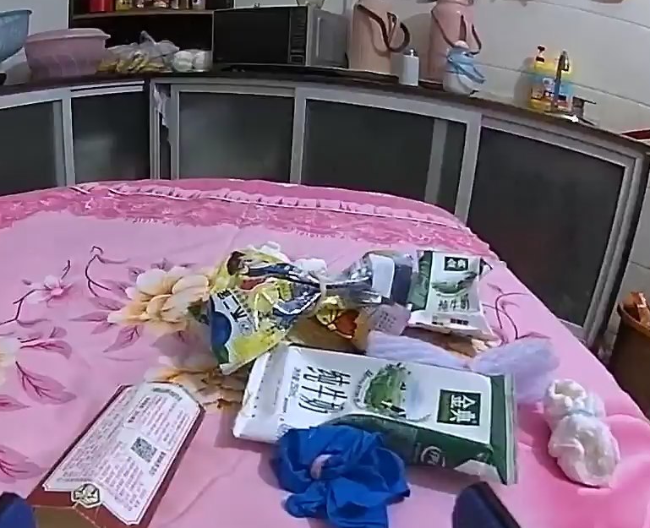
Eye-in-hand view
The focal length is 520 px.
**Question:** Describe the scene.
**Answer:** A table with a floral cloth holds a pile of food packaging, a crumpled blue item and a white wad. Behind it, a kitchen counter with dark-panelled cabinets holds a microwave, basins, bottles and other household items.

**Question:** Taking the crumpled blue glove at x=341, y=481 as the reference, how far behind it is the kitchen counter at x=160, y=88 in depth? (in millimeters) No need to be exact.
**Answer:** 1675 millimeters.

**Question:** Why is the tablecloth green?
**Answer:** The tablecloth isn't green; it's pink with a floral pattern.

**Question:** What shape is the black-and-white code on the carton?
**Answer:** The code printed on the carton is square.

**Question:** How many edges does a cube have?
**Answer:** A cube has 12 edges.

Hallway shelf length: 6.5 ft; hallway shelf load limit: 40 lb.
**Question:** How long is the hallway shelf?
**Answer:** The hallway shelf is 6.5 ft long.

